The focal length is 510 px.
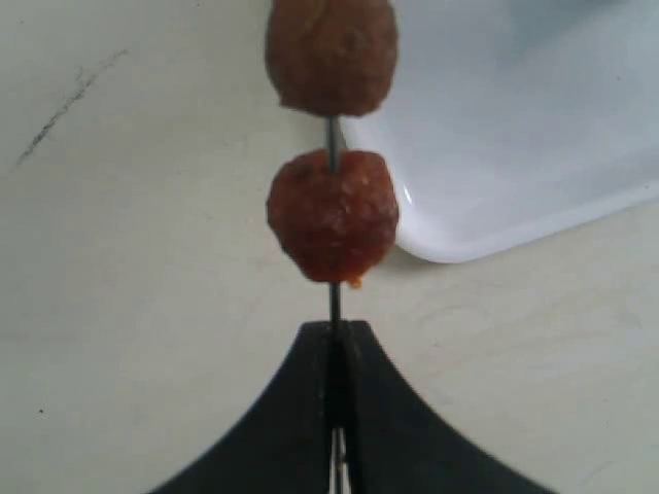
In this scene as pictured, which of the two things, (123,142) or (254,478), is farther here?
(123,142)

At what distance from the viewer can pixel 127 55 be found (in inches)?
8.56

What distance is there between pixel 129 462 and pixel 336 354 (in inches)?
5.54

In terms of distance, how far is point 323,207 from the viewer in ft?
0.308

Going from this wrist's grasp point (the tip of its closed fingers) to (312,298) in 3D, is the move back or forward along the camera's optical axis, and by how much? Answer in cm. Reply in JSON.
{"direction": "forward", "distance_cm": 8.5}

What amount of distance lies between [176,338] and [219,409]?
33 millimetres

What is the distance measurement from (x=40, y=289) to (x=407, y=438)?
0.612 feet

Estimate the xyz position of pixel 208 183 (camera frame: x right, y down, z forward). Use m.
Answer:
(-0.049, -0.017, 0.210)

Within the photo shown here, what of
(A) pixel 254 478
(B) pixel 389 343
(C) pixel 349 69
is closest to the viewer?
(A) pixel 254 478

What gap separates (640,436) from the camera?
0.195 m

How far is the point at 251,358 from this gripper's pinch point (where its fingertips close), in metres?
0.091

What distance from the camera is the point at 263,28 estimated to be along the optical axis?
217 millimetres

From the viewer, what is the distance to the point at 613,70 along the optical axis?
21.0 cm

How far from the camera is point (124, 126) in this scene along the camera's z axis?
0.214m

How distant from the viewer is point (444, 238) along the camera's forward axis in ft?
0.658

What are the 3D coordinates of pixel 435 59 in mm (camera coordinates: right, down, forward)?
(45, -69, 212)

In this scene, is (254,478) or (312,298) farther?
(312,298)

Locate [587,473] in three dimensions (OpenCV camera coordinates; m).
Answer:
(0.099, 0.095, 0.194)

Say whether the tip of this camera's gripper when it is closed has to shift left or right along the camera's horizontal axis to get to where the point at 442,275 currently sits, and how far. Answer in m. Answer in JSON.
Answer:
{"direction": "right", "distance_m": 0.045}

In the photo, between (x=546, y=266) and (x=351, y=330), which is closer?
(x=351, y=330)

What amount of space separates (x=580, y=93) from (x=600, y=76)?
0.011 meters

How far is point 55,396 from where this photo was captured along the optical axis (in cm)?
20.2

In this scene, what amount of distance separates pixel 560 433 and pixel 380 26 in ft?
0.582

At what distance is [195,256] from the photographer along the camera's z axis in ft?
0.680

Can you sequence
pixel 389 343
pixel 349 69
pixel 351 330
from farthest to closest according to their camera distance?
1. pixel 389 343
2. pixel 351 330
3. pixel 349 69

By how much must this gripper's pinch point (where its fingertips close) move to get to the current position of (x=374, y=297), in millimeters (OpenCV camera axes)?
(17, -2, 84)

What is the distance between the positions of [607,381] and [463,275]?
2.63 inches
